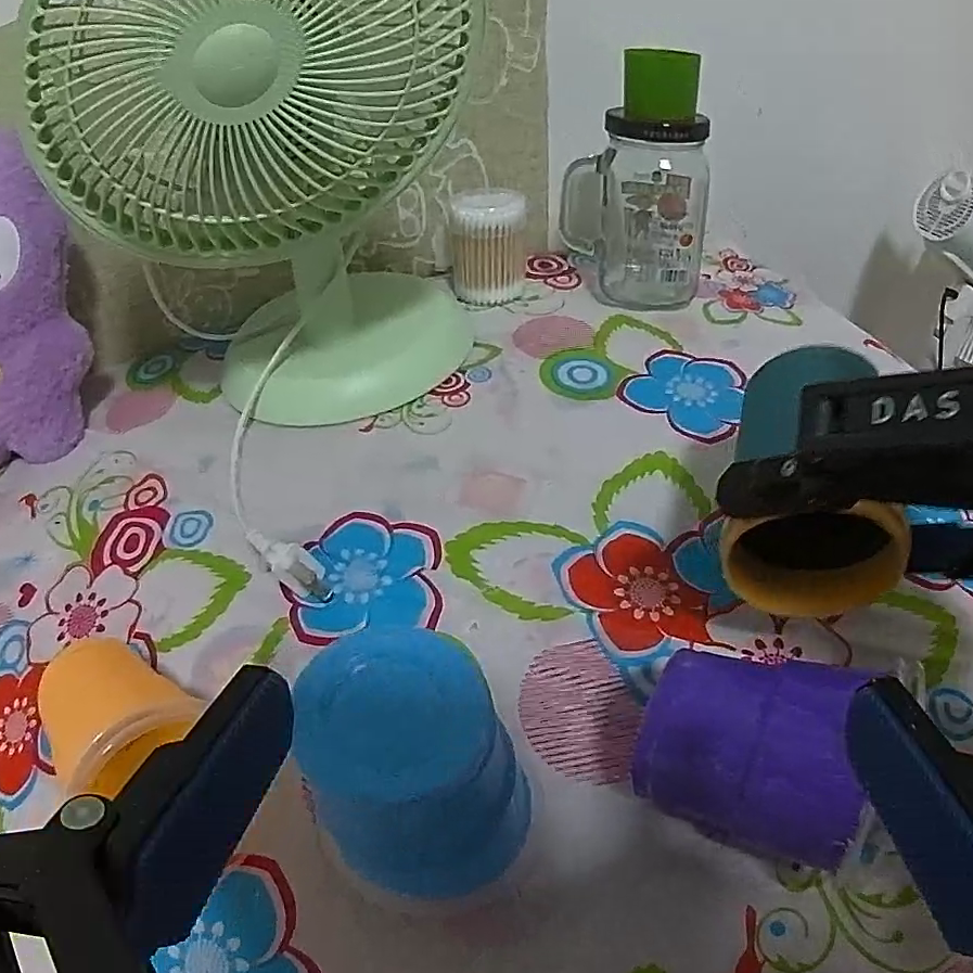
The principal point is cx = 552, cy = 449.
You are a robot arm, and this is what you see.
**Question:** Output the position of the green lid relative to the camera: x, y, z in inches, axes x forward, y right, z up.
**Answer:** [14.9, 2.6, 10.2]

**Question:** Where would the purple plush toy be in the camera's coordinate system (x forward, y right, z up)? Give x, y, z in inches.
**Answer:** [12.0, -13.5, 3.0]

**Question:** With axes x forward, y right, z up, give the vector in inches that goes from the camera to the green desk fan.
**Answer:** [7.6, -4.7, 6.8]

